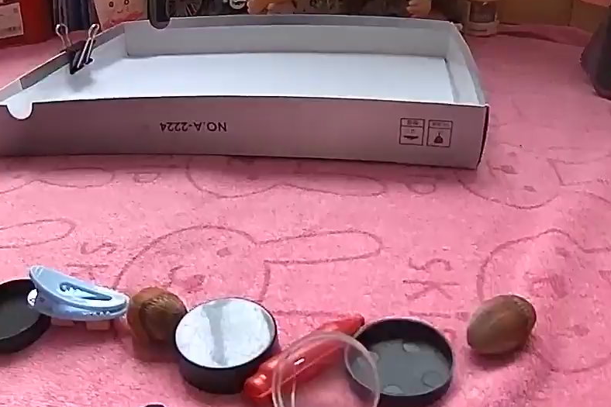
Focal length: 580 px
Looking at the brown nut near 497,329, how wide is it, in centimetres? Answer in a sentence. The brown nut near 497,329 is roughly 2.2 cm across.
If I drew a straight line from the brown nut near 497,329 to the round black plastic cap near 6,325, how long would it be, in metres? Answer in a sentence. The Euclidean distance from the brown nut near 497,329 to the round black plastic cap near 6,325 measures 0.175 m.
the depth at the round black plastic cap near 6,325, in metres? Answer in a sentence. Relative to the camera, the round black plastic cap near 6,325 sits at a depth of 0.185 m.
